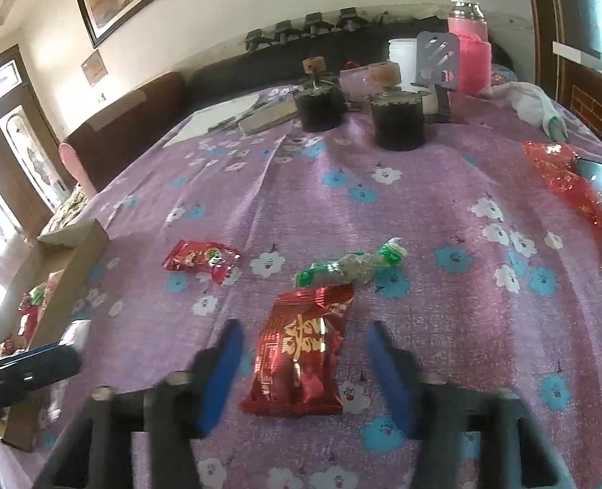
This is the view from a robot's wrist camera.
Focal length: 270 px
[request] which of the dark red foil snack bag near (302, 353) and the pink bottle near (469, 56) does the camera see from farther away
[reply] pink bottle
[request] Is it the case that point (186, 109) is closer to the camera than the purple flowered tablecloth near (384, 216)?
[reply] nope
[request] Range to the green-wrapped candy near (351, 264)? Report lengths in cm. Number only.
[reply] 15.8
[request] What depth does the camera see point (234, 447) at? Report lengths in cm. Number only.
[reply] 11.1
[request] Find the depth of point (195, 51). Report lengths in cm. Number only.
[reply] 142.6
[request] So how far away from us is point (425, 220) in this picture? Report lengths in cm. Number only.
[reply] 18.7
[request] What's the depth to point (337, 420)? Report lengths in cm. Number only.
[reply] 11.2
